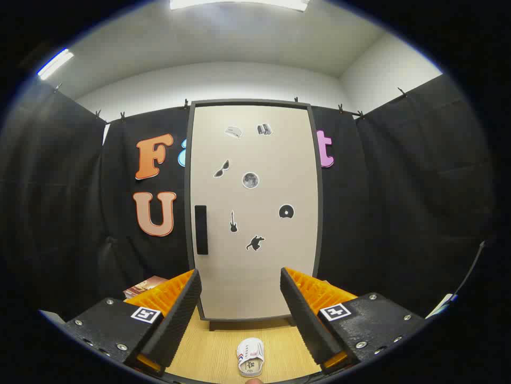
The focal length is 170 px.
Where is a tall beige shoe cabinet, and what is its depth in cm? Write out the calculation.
Location: (252, 213)
Endpoints: (189, 212), (321, 206)
Size in the image = sqrt((321 - 189)^2 + (212 - 206)^2) = 132 px
Physical size ≈ 34.3 cm
Distance from the camera = focal length * physical size / size in the image = 170 * 34.3 / 132 = 44.2 cm
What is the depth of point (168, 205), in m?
0.953
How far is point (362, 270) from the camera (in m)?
0.886
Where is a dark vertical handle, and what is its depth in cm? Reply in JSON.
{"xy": [200, 230], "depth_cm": 41.6}
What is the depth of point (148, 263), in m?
0.942
